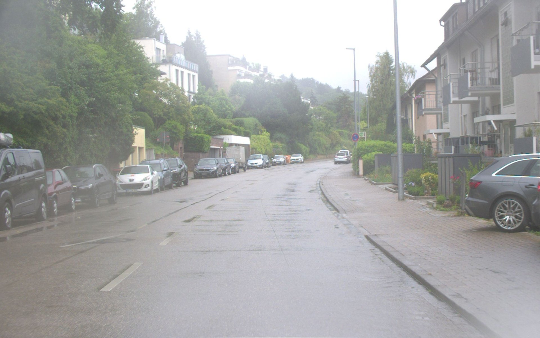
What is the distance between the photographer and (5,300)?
1110 centimetres

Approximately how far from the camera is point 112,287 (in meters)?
12.2

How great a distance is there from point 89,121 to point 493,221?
109 feet

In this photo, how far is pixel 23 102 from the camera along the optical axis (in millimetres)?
33332

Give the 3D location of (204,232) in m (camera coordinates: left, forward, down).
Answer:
(1.47, 22.28, 1.53)

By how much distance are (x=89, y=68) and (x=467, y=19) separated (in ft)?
65.6

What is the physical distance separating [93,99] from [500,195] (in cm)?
3337

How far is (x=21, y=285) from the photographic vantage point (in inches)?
494

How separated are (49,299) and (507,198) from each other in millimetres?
9078

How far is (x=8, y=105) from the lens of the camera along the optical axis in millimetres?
33921

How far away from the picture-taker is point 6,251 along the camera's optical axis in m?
18.2

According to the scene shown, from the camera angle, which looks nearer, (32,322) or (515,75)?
(32,322)

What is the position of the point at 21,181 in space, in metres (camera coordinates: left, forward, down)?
(5.80, 22.66, 0.38)

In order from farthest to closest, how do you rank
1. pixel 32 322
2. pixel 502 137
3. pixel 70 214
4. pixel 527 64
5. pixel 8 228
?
pixel 502 137
pixel 70 214
pixel 527 64
pixel 8 228
pixel 32 322

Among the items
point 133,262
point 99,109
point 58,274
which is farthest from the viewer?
point 99,109

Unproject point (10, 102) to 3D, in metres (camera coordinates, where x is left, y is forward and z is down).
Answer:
(9.05, 33.84, -2.18)

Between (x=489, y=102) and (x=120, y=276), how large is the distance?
28579 mm

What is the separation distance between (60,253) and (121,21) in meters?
57.2

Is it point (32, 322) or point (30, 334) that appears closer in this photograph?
point (30, 334)

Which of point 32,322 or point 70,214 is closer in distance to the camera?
point 32,322

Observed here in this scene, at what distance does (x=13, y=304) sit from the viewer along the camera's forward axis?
11.0 metres

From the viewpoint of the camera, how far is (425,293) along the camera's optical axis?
460 inches

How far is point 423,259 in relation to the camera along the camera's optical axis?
49.5ft
